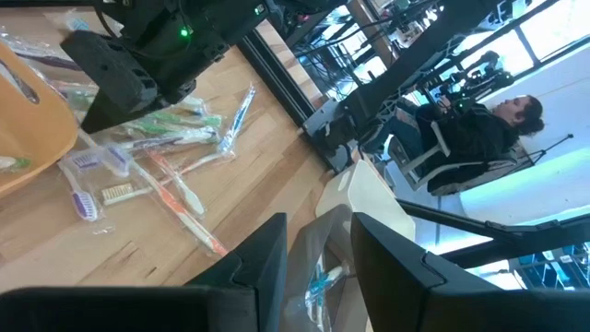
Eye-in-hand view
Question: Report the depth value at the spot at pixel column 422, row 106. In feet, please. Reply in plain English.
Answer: Roughly 6.9 ft from the viewpoint.

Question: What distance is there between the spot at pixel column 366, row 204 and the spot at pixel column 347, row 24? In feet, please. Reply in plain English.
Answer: Around 8.0 ft, point to point.

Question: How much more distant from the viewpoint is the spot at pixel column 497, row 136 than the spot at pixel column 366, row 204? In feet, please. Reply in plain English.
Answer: Close to 4.2 ft.

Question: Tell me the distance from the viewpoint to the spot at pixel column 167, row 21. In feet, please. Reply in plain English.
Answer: 0.8 ft from the camera.

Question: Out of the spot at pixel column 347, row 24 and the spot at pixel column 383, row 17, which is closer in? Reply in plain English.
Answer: The closer one is the spot at pixel column 383, row 17.

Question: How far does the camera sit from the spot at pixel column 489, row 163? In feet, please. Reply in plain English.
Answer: It's 6.5 ft away.

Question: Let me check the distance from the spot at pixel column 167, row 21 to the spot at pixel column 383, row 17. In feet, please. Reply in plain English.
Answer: I get 6.0 ft.

